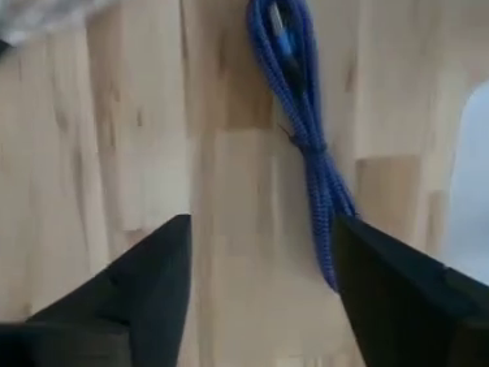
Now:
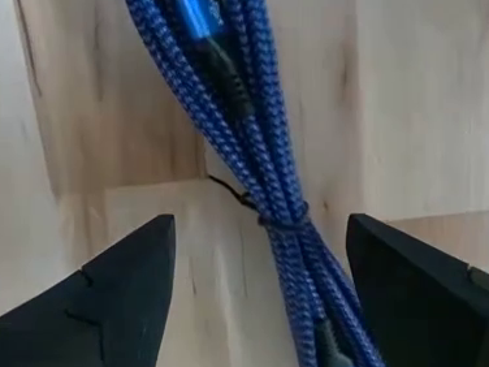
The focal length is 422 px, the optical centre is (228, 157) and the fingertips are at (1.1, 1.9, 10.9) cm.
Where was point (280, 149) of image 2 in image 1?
[318, 111]
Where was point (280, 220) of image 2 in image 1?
[314, 149]
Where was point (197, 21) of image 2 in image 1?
[285, 45]
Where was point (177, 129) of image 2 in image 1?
[260, 100]
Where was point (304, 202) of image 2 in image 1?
[326, 142]
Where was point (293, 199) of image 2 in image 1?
[321, 139]
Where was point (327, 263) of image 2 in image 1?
[336, 175]
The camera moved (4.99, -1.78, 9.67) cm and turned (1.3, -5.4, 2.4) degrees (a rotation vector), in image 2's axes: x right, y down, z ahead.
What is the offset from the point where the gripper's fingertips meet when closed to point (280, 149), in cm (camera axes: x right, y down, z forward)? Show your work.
Match in image 1: (318, 111)
Lens distortion: small
With the camera's turn undone = (318, 111) rotated by (-1.3, 5.4, -2.4) degrees = (358, 115)
Disparity in x = 358 - 280 = 78 px
Pixels from centre = 358 - 228 = 130 px
Depth = (focal length * move right - pixels from centre * move ahead) / disparity = (422 * 4.99 - 130 * 9.67) / 78 = (2105.78 - 1257.1) / 78 = 848.68 / 78 = 10.9 cm
Right of the camera = (x - centre x) * depth / focal length = (280 - 228) * 10.9 / 422 = 1.3 cm
Down from the camera = (y - centre y) * depth / focal length = (149 - 157) * 10.9 / 422 = -0.2 cm
Offset = (right, down, depth) - fingertips = (1.3, -0.2, 10.9) - (1.1, 1.9, 10.9) = (0.2, -2.1, 0.0) cm
Between the fingers? no
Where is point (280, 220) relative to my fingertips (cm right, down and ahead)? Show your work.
Match in image 1: (314, 149)
Lens distortion: small
With the camera's turn undone = (314, 149) rotated by (-1.3, 5.4, -2.4) degrees = (356, 154)
Disparity in x = 356 - 280 = 76 px
Pixels from centre = 356 - 228 = 128 px
Depth = (focal length * move right - pixels from centre * move ahead) / disparity = (422 * 4.99 - 128 * 9.67) / 76 = (2105.78 - 1237.76) / 76 = 868.02 / 76 = 11.4 cm
Right of the camera = (x - centre x) * depth / focal length = (280 - 228) * 11.4 / 422 = 1.4 cm
Down from the camera = (y - centre y) * depth / focal length = (220 - 157) * 11.4 / 422 = 1.7 cm
Offset = (right, down, depth) - fingertips = (1.4, 1.7, 11.4) - (1.1, 1.9, 10.9) = (0.3, -0.2, 0.5) cm
Between the fingers? maybe
